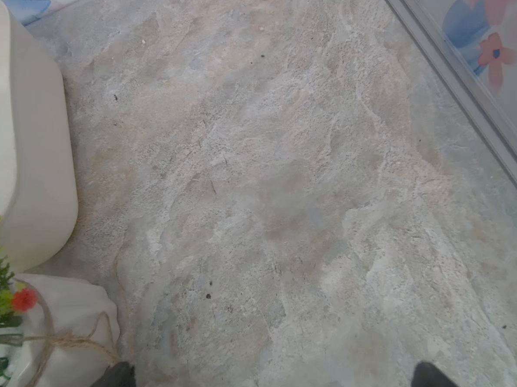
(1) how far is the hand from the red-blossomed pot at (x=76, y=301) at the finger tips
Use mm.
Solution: Roughly 212 millimetres.
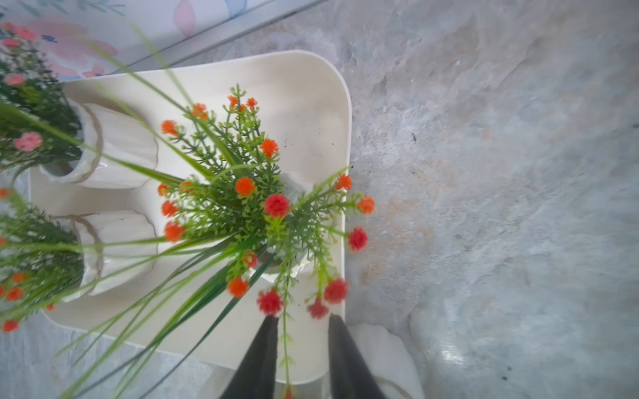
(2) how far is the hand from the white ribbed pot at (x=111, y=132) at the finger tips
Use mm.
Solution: Roughly 289 millimetres.
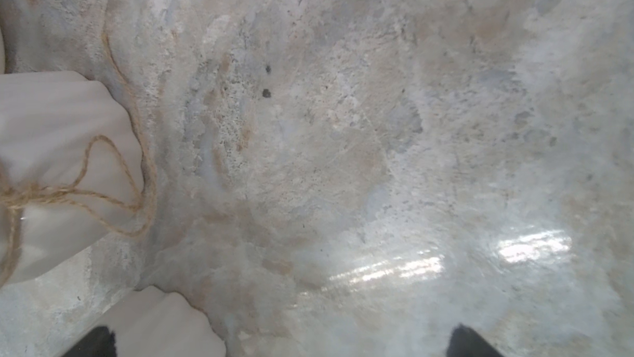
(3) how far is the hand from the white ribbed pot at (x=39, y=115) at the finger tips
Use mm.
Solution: Roughly 151 millimetres.
